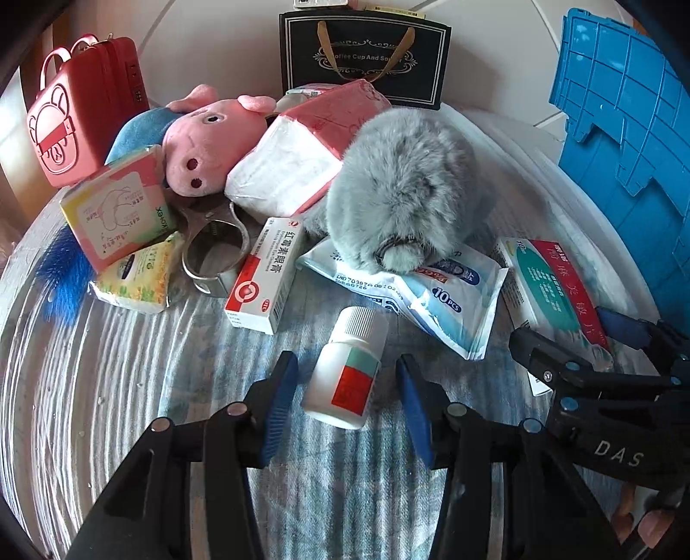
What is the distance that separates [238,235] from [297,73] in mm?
355

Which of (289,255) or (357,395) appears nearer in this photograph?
(357,395)

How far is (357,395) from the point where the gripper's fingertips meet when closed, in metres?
0.04

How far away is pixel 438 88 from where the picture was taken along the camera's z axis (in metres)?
0.34

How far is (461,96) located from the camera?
1.431ft

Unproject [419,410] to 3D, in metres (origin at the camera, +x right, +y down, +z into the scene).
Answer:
(0.025, 0.039, 0.078)

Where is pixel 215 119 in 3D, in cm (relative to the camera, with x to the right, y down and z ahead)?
(-9.2, -12.4, 14.4)

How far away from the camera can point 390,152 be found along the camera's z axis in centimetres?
9.1

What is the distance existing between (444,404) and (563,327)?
102mm

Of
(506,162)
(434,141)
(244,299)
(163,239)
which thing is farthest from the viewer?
(506,162)

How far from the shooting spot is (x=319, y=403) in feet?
0.29

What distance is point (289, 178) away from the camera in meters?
0.13

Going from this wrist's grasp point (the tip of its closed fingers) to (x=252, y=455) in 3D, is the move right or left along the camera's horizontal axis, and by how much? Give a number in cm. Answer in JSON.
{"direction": "left", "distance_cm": 2.5}

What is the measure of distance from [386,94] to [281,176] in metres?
0.37

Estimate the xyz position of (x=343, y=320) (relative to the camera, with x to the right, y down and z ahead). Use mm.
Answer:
(0, 13, 115)

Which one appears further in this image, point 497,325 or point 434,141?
point 497,325

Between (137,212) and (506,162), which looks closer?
(137,212)

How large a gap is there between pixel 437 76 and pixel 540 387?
47.6 centimetres

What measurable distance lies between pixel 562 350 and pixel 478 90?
0.62 metres

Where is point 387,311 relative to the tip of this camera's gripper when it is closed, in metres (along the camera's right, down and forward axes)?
(0.024, -0.024, 0.010)

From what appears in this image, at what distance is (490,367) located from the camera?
0.402ft

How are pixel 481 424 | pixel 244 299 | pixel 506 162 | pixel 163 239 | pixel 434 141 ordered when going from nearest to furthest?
1. pixel 481 424
2. pixel 434 141
3. pixel 244 299
4. pixel 163 239
5. pixel 506 162

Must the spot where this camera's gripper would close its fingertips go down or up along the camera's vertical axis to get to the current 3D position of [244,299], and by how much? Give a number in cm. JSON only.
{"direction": "up", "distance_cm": 3.1}

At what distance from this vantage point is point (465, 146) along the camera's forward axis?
0.325 feet

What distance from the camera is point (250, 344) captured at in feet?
0.42

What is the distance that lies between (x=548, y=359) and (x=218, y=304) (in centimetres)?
17.4

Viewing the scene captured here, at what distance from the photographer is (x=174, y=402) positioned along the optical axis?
0.11 m
